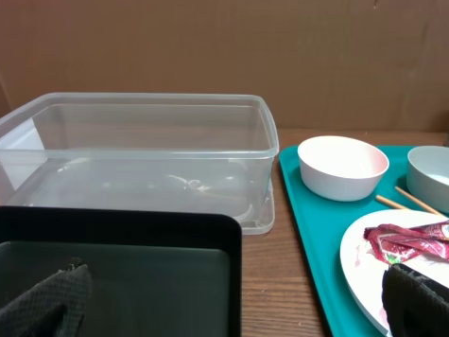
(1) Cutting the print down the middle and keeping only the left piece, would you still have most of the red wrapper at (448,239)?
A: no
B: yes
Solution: A
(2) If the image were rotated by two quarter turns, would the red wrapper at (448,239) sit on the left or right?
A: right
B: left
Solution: B
